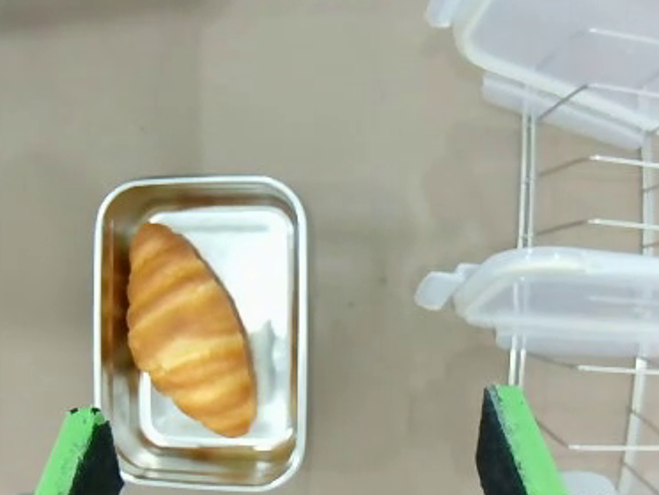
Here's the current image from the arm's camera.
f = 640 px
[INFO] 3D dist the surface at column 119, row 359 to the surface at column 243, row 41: 9 inches
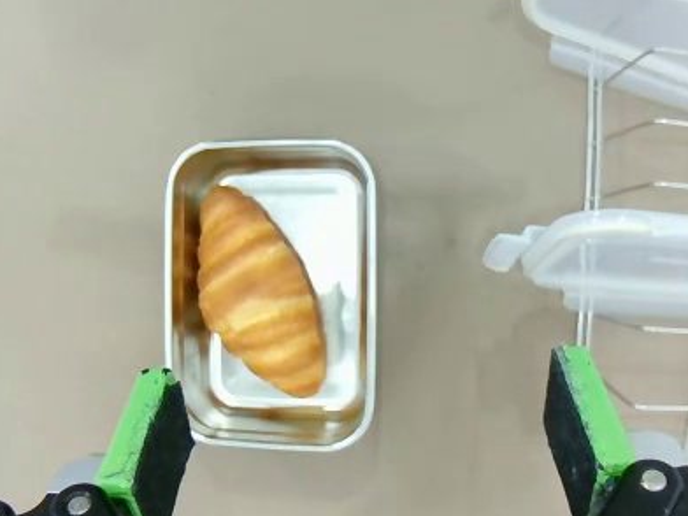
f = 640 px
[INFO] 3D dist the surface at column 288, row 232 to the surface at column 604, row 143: 9 inches
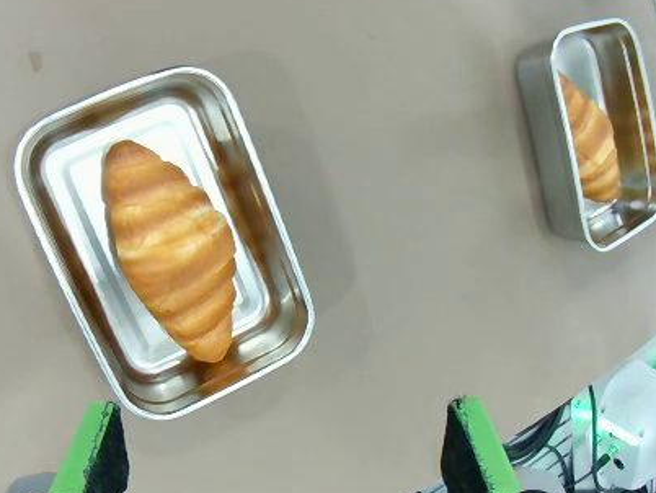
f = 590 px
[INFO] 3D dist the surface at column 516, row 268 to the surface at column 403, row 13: 9 inches
